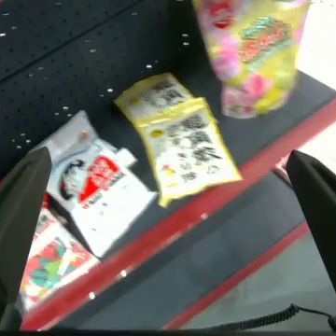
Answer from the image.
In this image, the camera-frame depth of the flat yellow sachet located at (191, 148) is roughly 52 centimeters.
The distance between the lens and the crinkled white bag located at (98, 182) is 51 centimeters.
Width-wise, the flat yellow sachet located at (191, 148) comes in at 13 centimeters.
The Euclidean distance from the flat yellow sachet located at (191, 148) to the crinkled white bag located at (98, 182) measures 16 centimeters.
